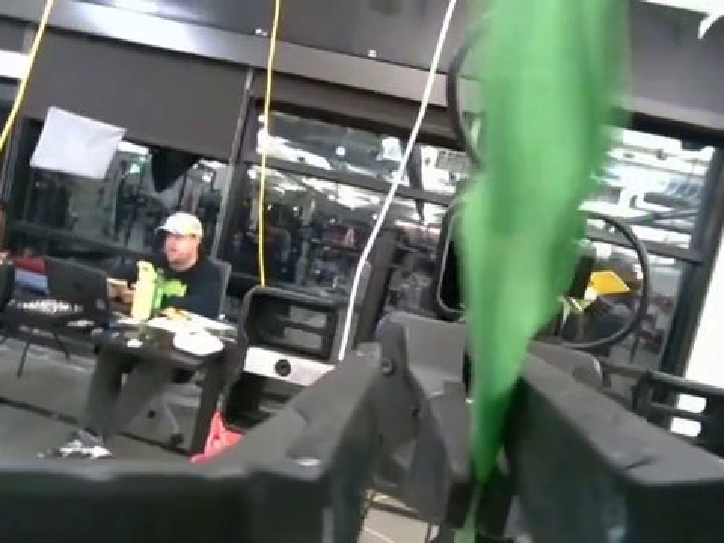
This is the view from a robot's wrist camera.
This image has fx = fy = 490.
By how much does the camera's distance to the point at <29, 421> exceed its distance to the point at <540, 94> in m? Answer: 2.50 m
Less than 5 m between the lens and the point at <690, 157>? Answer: yes
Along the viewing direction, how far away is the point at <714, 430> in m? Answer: 0.16 m
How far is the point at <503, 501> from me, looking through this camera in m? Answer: 0.11 m
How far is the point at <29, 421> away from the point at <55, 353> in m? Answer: 0.96 m
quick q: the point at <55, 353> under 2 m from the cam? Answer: no
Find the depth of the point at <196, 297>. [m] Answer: 2.70 m
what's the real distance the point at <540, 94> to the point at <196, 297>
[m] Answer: 2.79 m
